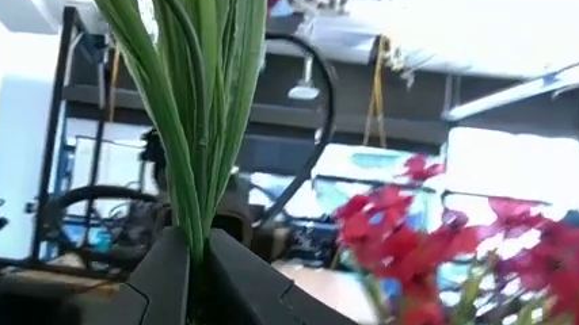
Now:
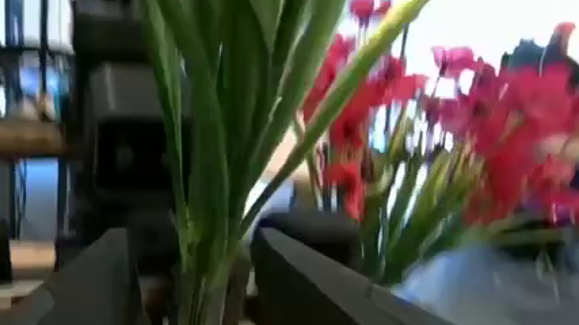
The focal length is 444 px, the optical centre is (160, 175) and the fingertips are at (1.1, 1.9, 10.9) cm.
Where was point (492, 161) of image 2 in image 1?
[577, 316]
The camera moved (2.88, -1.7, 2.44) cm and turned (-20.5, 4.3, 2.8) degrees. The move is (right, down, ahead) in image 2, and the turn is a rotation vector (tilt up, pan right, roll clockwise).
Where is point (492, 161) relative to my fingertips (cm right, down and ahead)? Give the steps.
Same point in image 1: (577, 316)
Lens distortion: small, but the shift is too small to rely on once the turn is undone
Estimated depth ≈ 25.6 cm
Right of the camera ≈ 19.5 cm
Down from the camera ≈ -0.8 cm
Offset = (right, down, depth) − fingertips = (19.5, -0.8, 25.6) − (1.1, 1.9, 10.9) = (18.4, -2.7, 14.7) cm
Between the fingers? no
